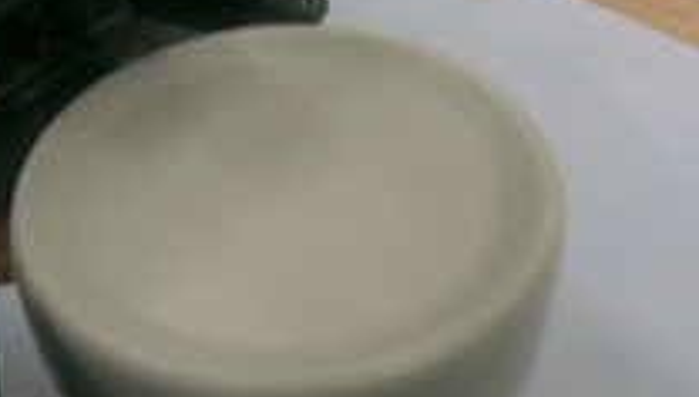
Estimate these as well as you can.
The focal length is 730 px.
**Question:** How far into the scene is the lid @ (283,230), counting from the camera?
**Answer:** 10.4 cm

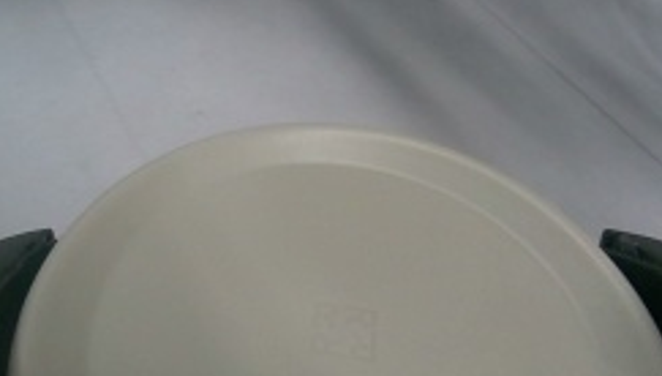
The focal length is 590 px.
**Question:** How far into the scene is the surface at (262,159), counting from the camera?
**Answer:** 8.5 cm

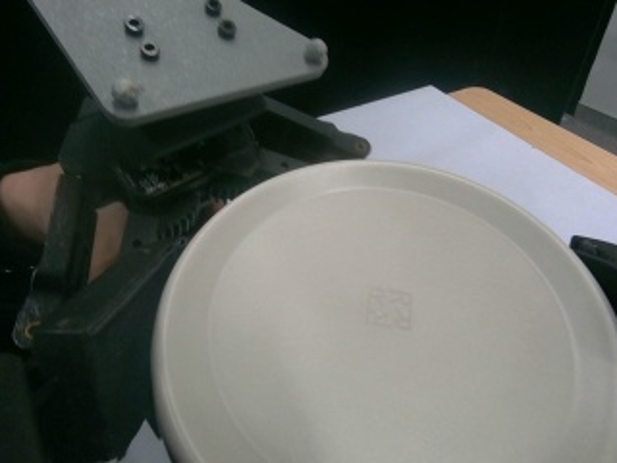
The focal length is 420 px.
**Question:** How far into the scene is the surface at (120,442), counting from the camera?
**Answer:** 6.8 cm

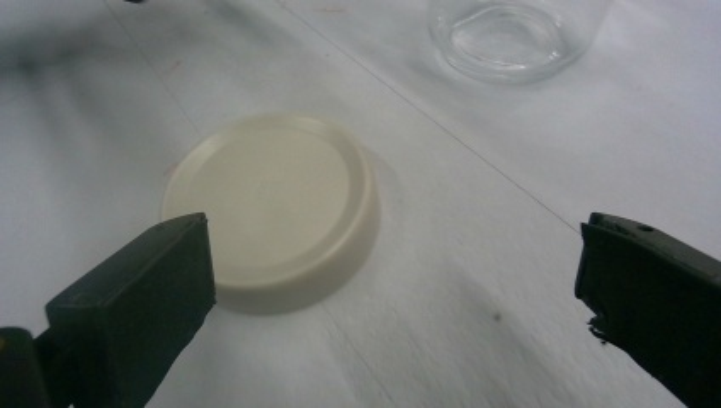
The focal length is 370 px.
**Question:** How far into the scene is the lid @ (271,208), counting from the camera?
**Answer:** 13.4 cm

